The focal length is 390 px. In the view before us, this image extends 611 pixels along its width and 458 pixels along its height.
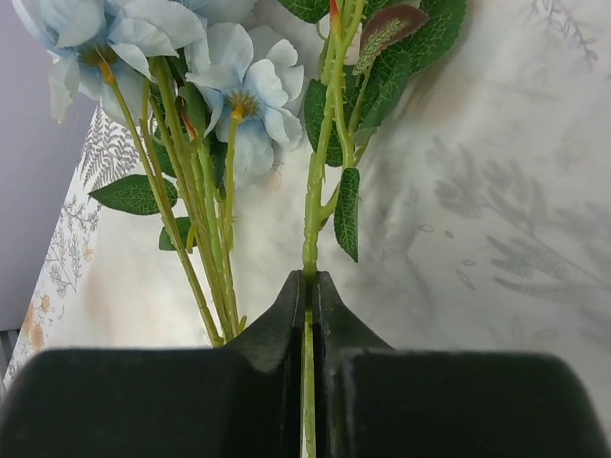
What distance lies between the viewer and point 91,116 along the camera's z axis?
378 mm

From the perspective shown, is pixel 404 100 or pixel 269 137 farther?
pixel 269 137

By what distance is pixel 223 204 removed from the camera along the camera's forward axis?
202 millimetres

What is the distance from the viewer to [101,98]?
17.5 cm

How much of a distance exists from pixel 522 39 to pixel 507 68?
0.033 ft

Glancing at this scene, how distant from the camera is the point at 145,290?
0.874 ft

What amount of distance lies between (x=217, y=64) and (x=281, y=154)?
51 mm

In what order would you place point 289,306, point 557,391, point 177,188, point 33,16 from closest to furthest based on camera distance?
point 557,391
point 289,306
point 33,16
point 177,188

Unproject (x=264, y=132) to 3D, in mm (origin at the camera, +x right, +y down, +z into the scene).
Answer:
(-20, -47, 190)

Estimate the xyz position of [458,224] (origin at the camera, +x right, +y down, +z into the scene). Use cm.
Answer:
(5.6, -0.2, 14.1)

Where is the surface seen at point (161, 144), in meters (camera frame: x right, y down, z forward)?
(-0.073, -0.043, 0.200)

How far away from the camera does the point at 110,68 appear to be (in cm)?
16.6

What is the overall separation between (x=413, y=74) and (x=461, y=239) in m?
0.07

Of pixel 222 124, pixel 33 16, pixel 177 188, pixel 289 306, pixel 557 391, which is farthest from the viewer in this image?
pixel 177 188

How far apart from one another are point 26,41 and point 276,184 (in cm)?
31.3

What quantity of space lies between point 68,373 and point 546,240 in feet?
0.44

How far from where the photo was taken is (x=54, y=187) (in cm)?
43.6

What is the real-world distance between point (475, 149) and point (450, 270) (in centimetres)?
4.5

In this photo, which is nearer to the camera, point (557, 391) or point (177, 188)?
point (557, 391)

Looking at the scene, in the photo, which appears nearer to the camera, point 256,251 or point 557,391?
point 557,391

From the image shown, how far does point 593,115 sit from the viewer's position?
0.12 m

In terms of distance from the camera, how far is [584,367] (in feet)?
0.37

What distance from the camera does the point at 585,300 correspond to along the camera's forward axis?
11.5cm
